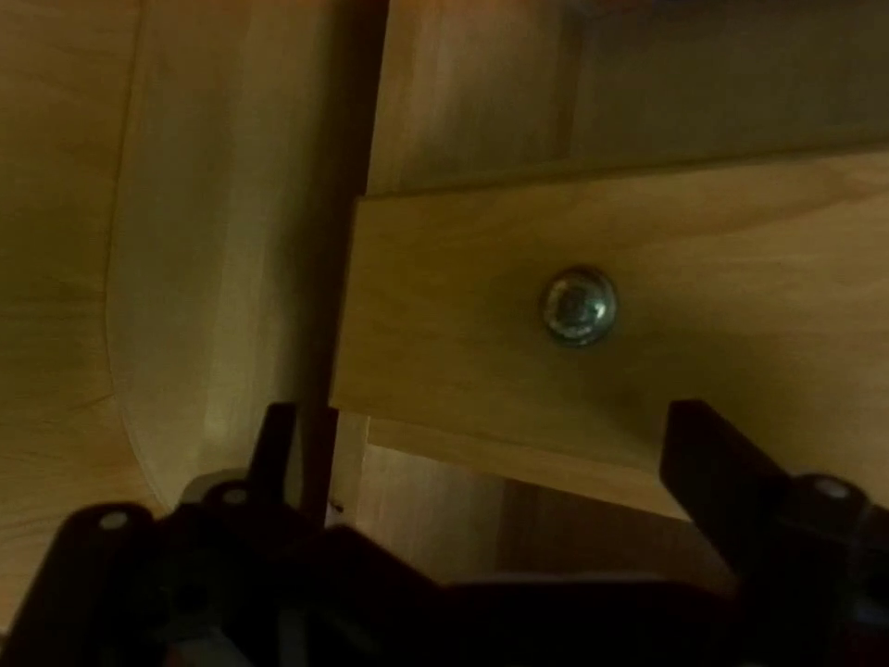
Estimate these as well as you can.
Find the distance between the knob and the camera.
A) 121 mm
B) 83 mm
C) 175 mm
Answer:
C)
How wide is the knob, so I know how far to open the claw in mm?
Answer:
18 mm
